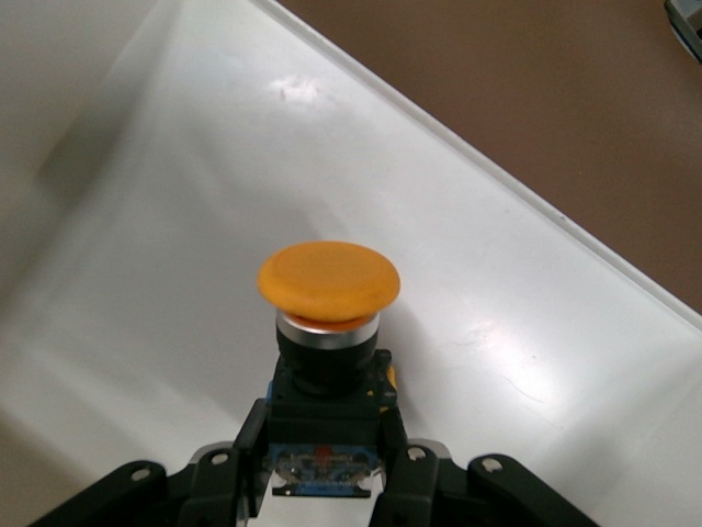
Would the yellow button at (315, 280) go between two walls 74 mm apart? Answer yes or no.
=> Yes
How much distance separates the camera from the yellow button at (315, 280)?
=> That's 0.109 m.
